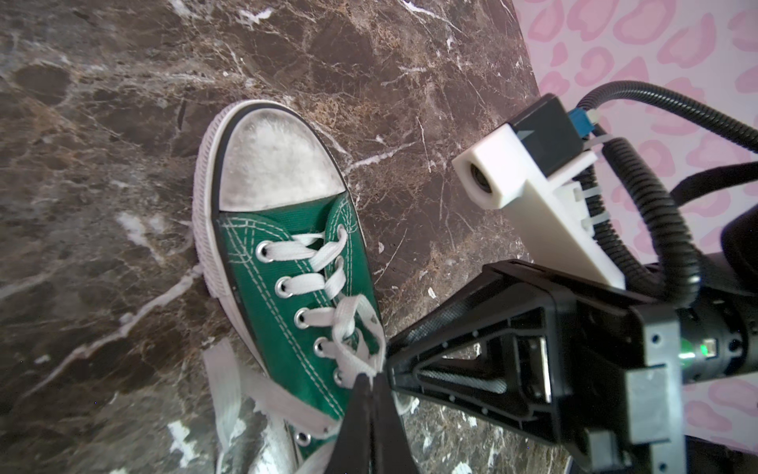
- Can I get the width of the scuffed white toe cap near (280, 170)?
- About 5.3 cm
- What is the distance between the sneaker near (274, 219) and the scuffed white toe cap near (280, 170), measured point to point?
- About 2.3 cm
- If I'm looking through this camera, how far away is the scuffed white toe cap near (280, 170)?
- About 13.1 cm
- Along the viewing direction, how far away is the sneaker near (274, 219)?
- About 12.7 cm
